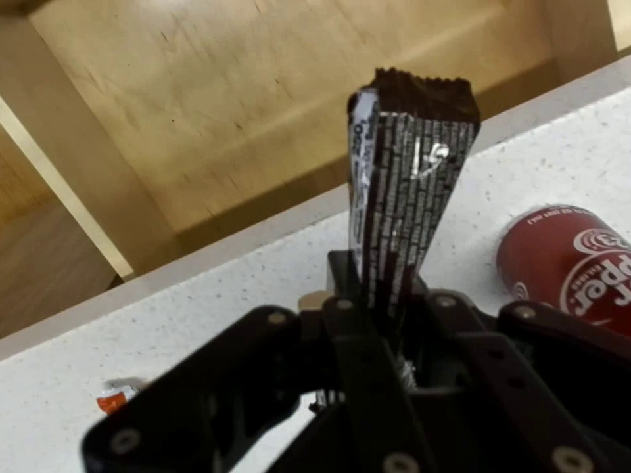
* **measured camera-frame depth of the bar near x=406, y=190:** 12.4 centimeters
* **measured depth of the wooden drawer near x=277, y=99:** 38.1 centimeters
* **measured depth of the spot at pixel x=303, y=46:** 36.3 centimeters
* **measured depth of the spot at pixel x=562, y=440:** 7.6 centimeters
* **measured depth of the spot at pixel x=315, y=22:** 35.5 centimeters
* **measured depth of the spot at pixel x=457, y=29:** 35.9 centimeters
